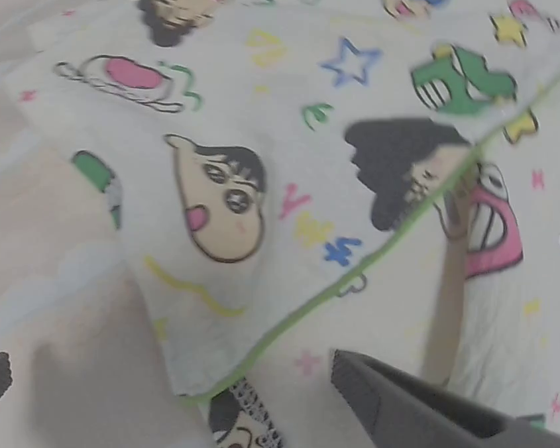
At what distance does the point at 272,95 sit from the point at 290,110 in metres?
0.011

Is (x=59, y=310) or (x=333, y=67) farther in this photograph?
(x=333, y=67)

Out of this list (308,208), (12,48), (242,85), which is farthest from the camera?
(12,48)

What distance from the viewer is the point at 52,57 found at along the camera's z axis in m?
0.140

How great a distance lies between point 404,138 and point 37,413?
0.162 metres

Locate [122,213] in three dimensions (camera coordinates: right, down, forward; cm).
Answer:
(-5.6, -0.3, 11.6)

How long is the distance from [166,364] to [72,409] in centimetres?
3.6

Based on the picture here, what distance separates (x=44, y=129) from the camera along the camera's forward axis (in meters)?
0.127

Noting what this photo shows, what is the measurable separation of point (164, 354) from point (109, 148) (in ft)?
0.265

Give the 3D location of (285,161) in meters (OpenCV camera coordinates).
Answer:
(0.002, -0.022, 0.124)

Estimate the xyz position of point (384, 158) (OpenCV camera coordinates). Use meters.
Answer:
(0.037, -0.022, 0.123)

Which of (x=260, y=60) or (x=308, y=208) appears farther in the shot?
(x=260, y=60)

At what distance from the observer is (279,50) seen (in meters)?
0.150

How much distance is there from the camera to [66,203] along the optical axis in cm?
12.1

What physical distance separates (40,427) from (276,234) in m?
0.103

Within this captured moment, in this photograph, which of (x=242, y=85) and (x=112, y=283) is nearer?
(x=112, y=283)

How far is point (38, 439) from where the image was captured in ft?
0.281

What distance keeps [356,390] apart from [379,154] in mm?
77

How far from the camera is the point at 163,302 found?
10.7 centimetres

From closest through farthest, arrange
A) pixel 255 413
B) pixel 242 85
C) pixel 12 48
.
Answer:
1. pixel 255 413
2. pixel 242 85
3. pixel 12 48

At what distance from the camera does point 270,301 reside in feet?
0.348

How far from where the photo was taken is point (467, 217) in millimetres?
116

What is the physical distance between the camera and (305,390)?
3.91 inches
